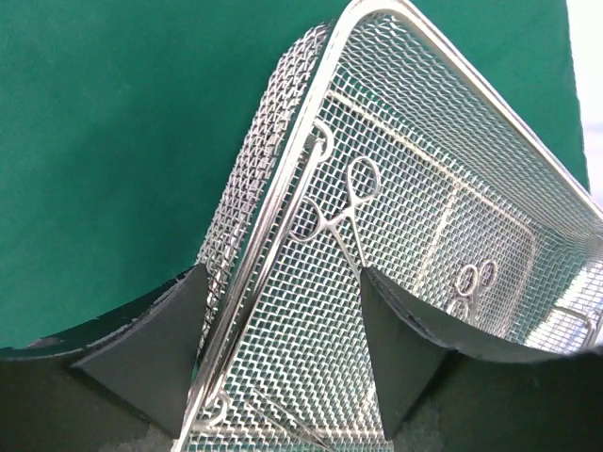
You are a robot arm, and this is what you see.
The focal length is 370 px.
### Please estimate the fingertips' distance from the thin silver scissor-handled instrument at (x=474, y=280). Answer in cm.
The thin silver scissor-handled instrument at (x=474, y=280) is 22.5 cm away.

